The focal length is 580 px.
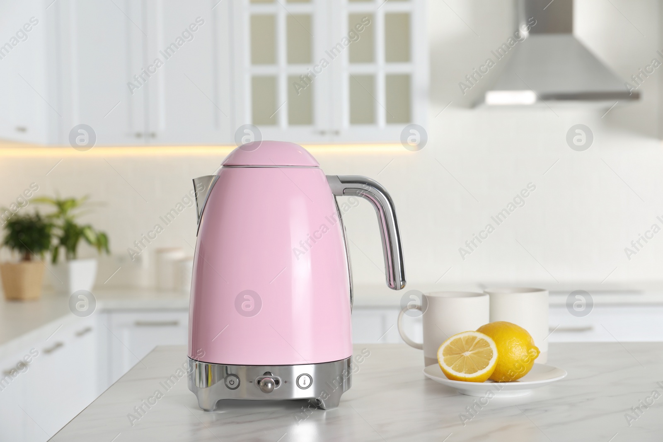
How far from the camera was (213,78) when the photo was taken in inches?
91.8

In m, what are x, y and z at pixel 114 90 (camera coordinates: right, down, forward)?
(-0.87, -0.52, 2.34)

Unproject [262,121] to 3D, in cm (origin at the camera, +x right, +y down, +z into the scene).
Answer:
(-28, -40, 235)

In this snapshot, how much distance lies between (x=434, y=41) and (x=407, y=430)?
2263 millimetres

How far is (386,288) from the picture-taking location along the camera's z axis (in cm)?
240

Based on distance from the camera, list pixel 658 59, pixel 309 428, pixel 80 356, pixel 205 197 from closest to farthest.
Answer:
pixel 309 428, pixel 205 197, pixel 80 356, pixel 658 59

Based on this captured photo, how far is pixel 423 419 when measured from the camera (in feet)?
2.19

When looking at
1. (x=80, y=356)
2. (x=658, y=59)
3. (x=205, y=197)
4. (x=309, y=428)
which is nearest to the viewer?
(x=309, y=428)

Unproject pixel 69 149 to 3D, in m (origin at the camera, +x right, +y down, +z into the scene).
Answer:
(-1.16, -0.32, 2.57)

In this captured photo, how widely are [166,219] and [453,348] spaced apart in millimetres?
2079

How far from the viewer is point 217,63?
233cm

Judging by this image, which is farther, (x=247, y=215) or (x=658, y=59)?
(x=658, y=59)

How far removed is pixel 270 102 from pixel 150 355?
1517 millimetres

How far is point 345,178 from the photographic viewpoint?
778 mm

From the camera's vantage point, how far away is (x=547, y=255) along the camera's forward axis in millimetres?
2607

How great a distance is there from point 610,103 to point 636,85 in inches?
17.5

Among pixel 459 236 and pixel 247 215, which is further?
pixel 459 236

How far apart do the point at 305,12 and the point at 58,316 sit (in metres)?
1.47

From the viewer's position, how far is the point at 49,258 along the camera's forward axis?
2.55 metres

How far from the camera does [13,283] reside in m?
2.20

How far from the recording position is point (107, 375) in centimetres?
218

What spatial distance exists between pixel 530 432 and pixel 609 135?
7.59ft

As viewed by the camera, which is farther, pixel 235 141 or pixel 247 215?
pixel 235 141
